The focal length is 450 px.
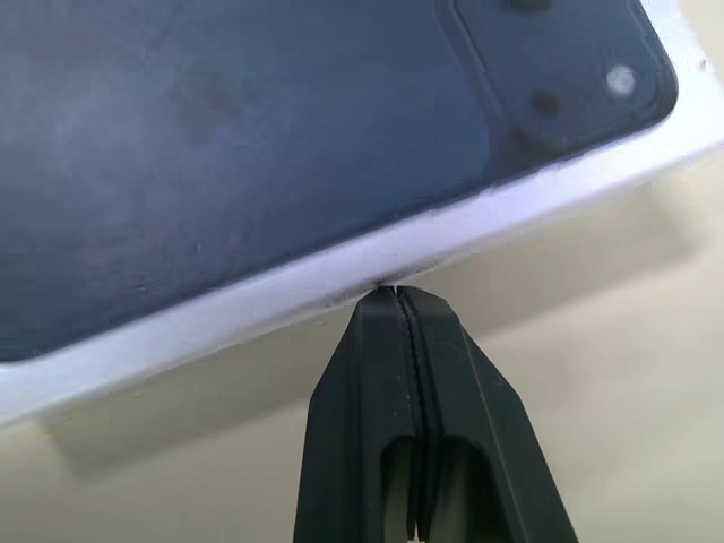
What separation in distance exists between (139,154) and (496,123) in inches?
2.88

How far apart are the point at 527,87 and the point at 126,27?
0.086 meters

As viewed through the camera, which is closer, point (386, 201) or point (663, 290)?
point (386, 201)

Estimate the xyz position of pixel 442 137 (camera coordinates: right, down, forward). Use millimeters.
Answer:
(18, -27, 91)

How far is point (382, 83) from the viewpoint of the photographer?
9.2 cm

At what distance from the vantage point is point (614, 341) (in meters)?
0.120

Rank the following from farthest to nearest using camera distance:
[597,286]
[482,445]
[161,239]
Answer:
[597,286] → [161,239] → [482,445]

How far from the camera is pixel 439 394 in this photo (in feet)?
0.210

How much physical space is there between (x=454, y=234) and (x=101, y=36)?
8.5 cm

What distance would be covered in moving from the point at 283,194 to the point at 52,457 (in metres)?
0.088

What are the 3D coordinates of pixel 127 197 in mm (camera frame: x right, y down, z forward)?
(-46, -15, 88)

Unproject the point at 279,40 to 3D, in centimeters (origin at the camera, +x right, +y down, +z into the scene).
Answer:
(-1.6, -4.8, 9.3)

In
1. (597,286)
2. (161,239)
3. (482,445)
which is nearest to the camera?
(482,445)

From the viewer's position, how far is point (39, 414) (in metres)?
0.084

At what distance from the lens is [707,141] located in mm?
92

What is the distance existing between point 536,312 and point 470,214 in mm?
45

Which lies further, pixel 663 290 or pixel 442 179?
pixel 663 290

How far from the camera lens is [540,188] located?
9.0 centimetres

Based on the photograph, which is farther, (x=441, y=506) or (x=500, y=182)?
(x=500, y=182)

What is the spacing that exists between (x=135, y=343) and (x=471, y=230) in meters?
0.068

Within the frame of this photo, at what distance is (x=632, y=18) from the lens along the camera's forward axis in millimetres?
93

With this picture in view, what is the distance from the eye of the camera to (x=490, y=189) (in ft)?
0.294

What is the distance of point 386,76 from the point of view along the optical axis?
9.2 cm
